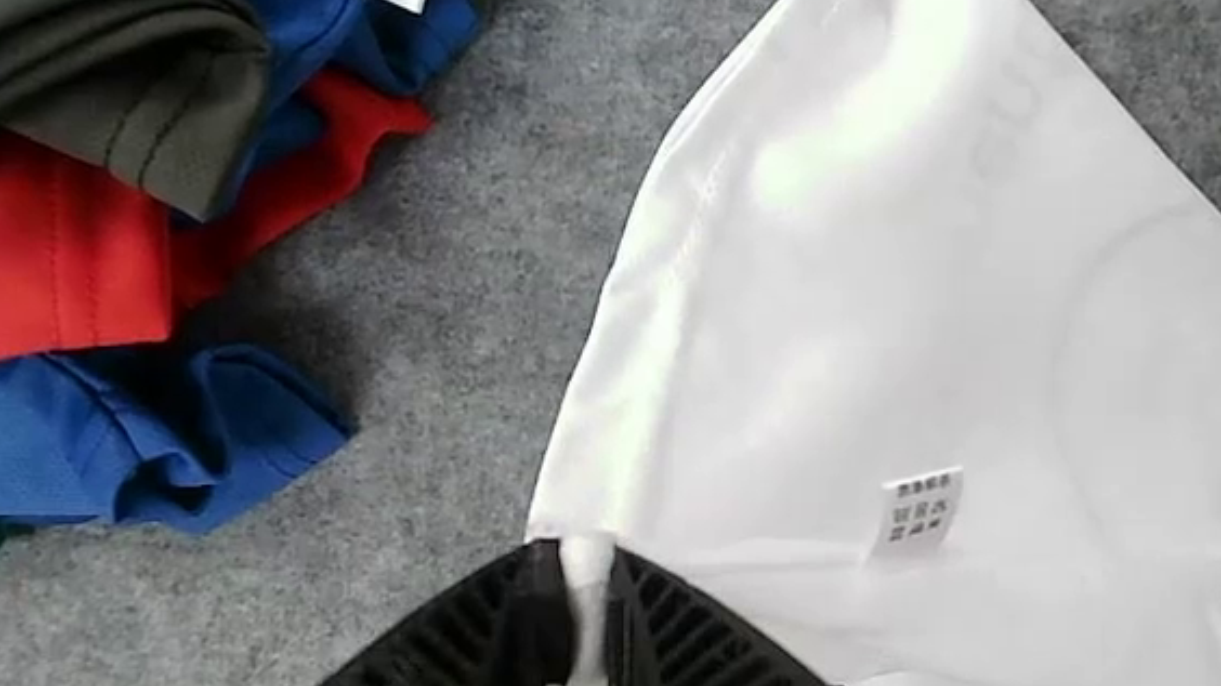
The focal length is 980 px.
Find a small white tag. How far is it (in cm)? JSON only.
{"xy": [923, 513], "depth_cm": 21.5}
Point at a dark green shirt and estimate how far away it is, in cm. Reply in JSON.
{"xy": [89, 44], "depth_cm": 16.1}
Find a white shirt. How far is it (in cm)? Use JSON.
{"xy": [977, 360], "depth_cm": 21.8}
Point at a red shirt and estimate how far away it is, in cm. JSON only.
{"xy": [68, 260], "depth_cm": 18.5}
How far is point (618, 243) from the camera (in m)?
0.240
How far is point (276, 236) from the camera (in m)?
0.239
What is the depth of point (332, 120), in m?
0.224
